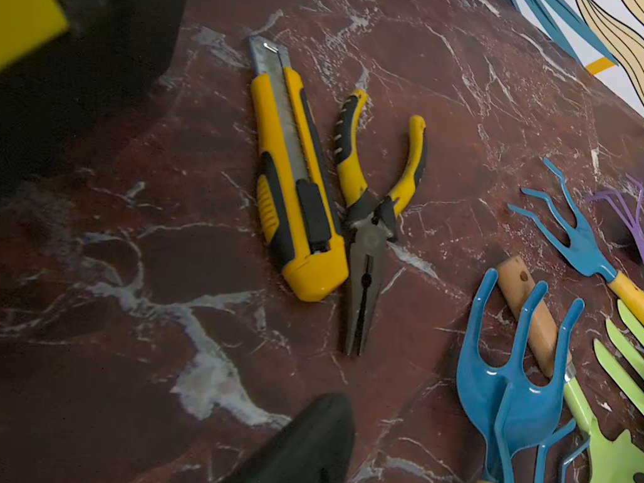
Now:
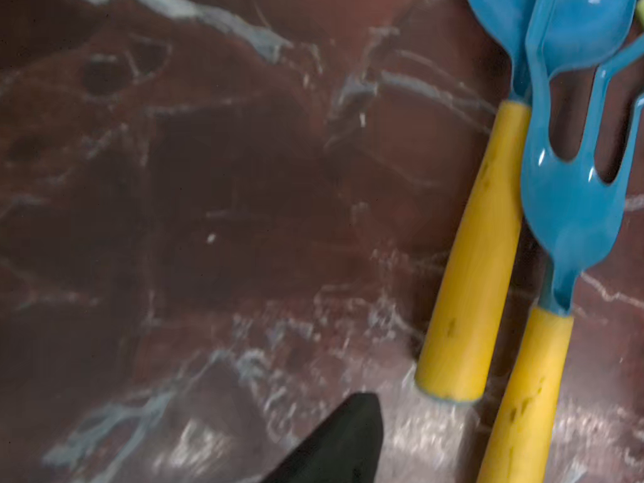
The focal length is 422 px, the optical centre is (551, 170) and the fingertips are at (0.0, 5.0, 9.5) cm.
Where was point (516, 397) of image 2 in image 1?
out of view
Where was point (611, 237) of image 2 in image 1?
out of view
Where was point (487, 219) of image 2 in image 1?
out of view
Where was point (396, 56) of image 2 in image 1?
[398, 442]
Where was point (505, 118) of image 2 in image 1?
out of view
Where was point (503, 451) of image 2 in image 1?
out of view
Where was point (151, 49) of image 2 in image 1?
[227, 455]
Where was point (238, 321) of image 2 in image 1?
out of view
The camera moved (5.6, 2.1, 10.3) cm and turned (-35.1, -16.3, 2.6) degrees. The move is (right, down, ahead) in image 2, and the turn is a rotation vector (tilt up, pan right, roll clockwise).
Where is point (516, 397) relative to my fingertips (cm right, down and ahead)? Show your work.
In image 1: out of view, so can't triangulate
Depth ≈ 15.6 cm
Right of the camera ≈ -1.3 cm
Down from the camera ≈ 7.9 cm
Offset = (right, down, depth) - fingertips = (-1.3, 7.9, 15.6) - (0.0, 5.0, 9.5) = (-1.3, 2.9, 6.1) cm
Between the fingers? no
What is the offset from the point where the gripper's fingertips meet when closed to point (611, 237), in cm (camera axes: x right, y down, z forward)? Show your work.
In image 1: out of view, so can't triangulate
Depth ≈ 18.7 cm
Right of the camera ≈ 2.7 cm
Down from the camera ≈ 2.8 cm
Offset = (right, down, depth) - fingertips = (2.7, 2.8, 18.7) - (0.0, 5.0, 9.5) = (2.7, -2.2, 9.2) cm
Between the fingers? no
